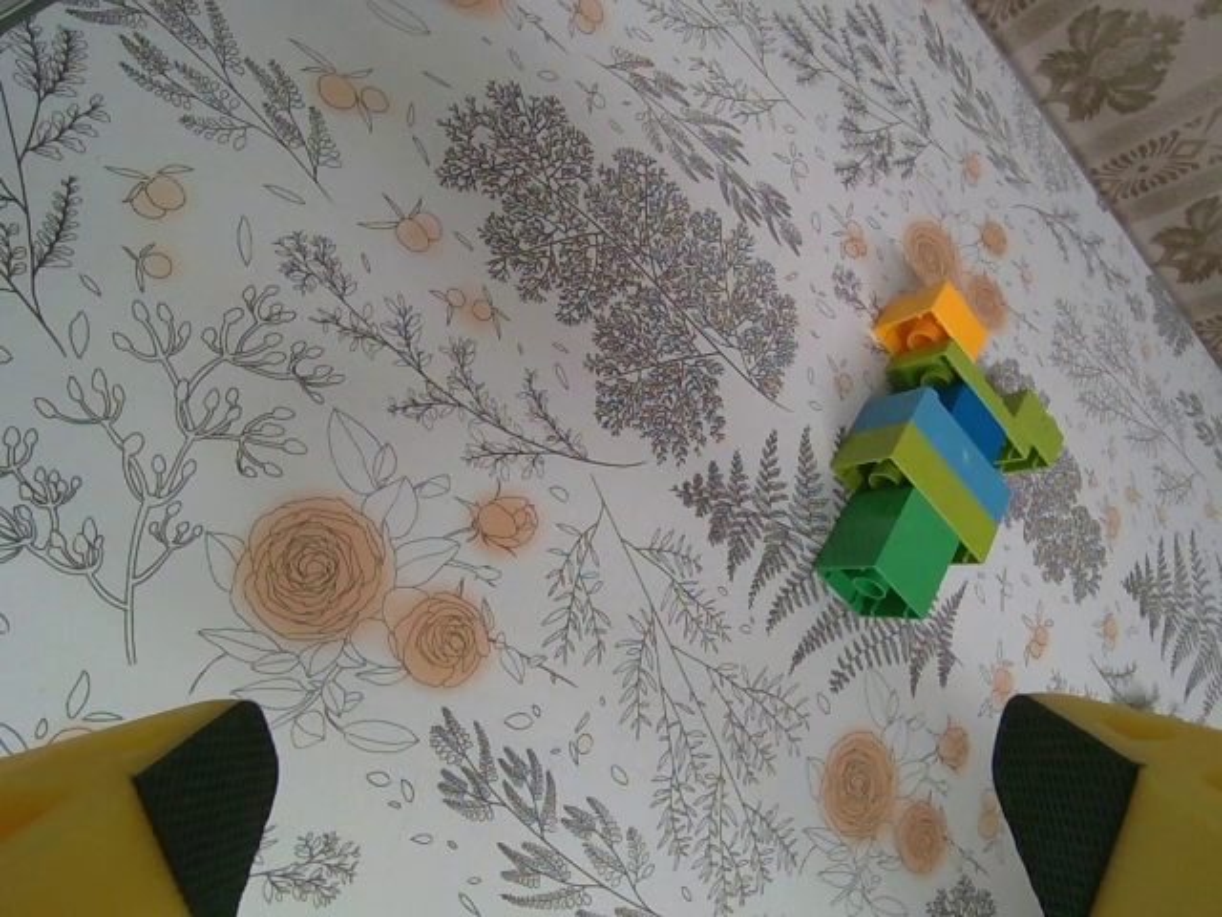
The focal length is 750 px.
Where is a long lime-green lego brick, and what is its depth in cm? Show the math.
Location: (898, 444)
Edges: (850, 436), (994, 533)
Size in pixels = √((994 - 850)² + (533 - 436)²) = 174 px
Actual size ≈ 6.8 cm
Depth = focal length × actual size / size in pixels = 750 × 6.8 / 174 = 29.3 cm
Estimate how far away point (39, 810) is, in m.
0.07
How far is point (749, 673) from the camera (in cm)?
26.7
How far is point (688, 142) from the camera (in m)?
0.29
